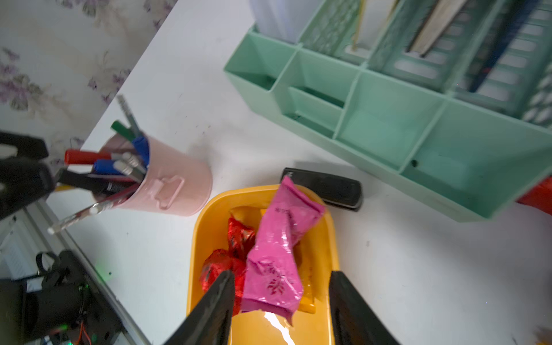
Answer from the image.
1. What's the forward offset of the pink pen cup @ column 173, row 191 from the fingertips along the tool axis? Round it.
14 cm
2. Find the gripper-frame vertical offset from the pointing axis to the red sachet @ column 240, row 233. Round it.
down: 8 cm
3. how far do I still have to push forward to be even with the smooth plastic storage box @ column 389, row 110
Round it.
17 cm
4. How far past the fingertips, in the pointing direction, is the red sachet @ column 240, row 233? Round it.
12 cm
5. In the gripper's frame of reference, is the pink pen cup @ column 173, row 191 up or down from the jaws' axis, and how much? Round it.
down: 4 cm
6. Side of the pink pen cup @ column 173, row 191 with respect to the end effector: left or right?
left
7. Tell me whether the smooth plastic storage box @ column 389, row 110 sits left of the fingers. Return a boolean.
false
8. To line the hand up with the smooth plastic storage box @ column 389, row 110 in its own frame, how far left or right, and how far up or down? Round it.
right: 13 cm, then up: 5 cm
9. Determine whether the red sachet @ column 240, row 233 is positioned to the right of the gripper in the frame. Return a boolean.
false
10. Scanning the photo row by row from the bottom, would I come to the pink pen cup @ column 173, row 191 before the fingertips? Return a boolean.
false
